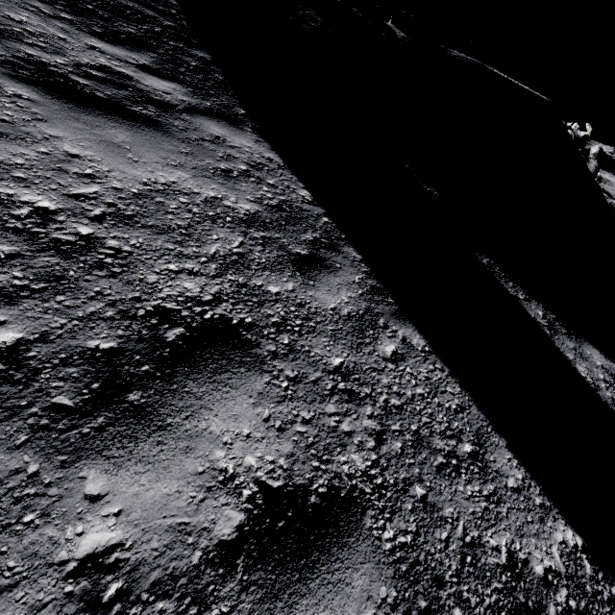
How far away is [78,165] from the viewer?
2.35m

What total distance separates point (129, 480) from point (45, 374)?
609 mm

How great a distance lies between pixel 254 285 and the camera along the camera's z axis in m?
2.31

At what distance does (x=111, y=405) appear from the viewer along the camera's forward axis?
139cm

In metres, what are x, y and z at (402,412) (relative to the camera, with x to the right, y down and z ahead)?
(0.65, 0.72, 2.11)

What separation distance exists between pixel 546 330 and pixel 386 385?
11.3ft

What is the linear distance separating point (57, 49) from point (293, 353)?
4.66 meters

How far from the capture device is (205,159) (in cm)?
329

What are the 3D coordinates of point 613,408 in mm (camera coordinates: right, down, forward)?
(3569, 1182, 3586)

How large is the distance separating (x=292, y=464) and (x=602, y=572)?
7.22 feet

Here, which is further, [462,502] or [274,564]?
[462,502]

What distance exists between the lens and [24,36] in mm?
3492

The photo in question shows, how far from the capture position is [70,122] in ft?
8.87

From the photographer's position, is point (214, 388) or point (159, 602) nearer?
point (159, 602)

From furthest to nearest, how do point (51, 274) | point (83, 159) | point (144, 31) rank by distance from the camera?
point (144, 31) → point (83, 159) → point (51, 274)

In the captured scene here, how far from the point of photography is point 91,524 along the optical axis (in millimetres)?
1117

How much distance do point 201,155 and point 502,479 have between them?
396 centimetres

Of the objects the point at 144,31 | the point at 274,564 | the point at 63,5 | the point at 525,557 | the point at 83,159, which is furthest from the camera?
the point at 144,31

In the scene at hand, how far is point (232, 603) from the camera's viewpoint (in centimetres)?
114

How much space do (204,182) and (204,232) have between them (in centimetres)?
80

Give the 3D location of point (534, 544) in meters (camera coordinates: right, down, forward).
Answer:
(1.39, 1.45, 1.88)

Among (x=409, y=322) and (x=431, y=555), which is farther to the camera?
(x=409, y=322)

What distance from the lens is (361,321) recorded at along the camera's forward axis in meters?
2.59
